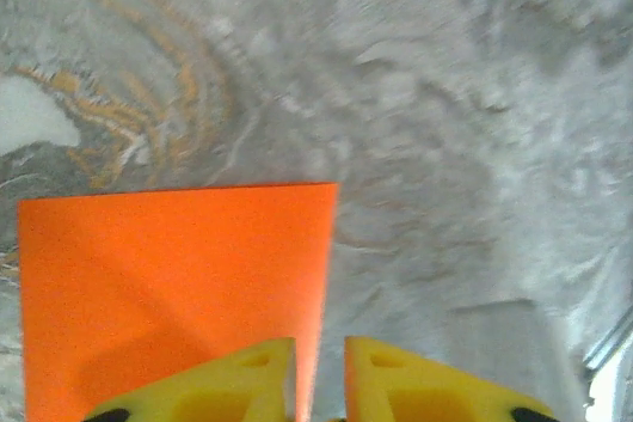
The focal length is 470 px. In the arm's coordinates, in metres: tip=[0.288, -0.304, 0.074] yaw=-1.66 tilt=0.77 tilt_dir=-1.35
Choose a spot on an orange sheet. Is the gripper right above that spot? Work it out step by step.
Orange sheet: at (147, 285)
Going straight down, the gripper lands at: (176, 271)
Gap right in the picture ≈ -0.009 m
Gap up in the picture ≈ -0.002 m
Picture right, in the arm's axes = (cos(yaw), sin(yaw)) = (cos(-1.66), sin(-1.66)) = (-0.089, -0.996)
Picture up, in the arm's axes = (-sin(yaw), cos(yaw)) = (0.996, -0.089)
Move = gap right × picture right + gap up × picture up = -0.009 × (-0.089, -0.996) + (-0.002) × (0.996, -0.089) = (-0.001, 0.009) m
Goal = tip + move = (0.288, -0.304) + (-0.001, 0.009) = (0.287, -0.295) m
Distance to move = √((-0.001)² + 0.009²) = 0.009 m
Lined up (within 0.02 m)? 0.009 < 0.02, so yes
